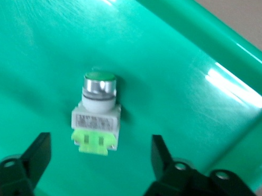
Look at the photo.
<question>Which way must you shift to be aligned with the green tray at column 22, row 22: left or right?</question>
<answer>left</answer>
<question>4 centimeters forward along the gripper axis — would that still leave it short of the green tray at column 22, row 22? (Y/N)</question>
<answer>N</answer>
